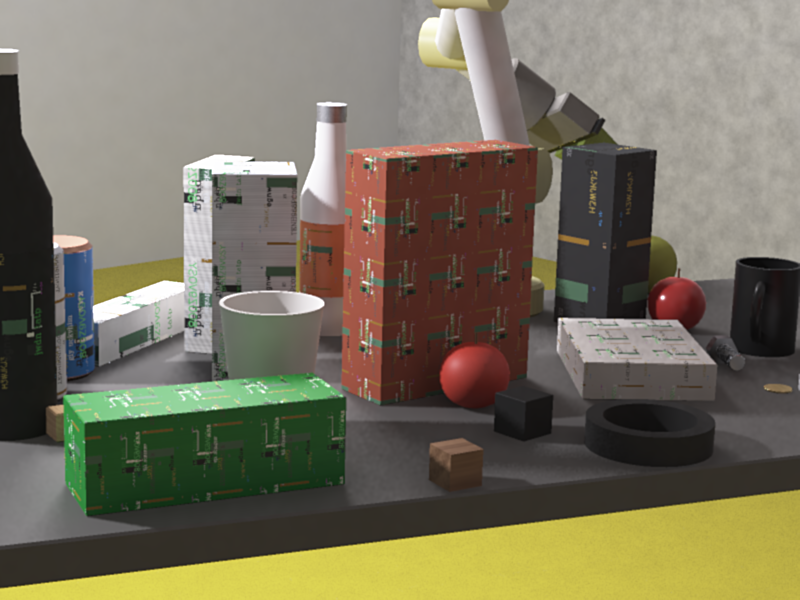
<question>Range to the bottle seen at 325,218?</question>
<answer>~152cm.</answer>
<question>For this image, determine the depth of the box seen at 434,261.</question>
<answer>~133cm.</answer>
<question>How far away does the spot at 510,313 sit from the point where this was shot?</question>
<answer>~139cm.</answer>
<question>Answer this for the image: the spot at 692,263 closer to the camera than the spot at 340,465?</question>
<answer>No.</answer>
